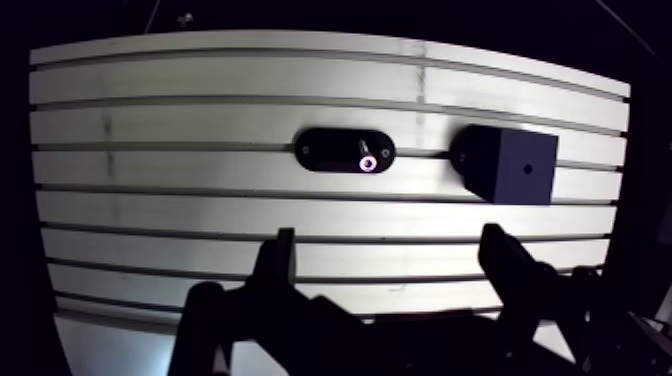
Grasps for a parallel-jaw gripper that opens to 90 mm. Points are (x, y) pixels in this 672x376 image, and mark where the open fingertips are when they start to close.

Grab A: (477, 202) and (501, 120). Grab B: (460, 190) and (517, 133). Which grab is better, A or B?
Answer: A

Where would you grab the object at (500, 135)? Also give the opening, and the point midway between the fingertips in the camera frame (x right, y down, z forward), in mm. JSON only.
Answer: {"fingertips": [[484, 204], [495, 119]], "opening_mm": 90, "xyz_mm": [175, -31, 371]}

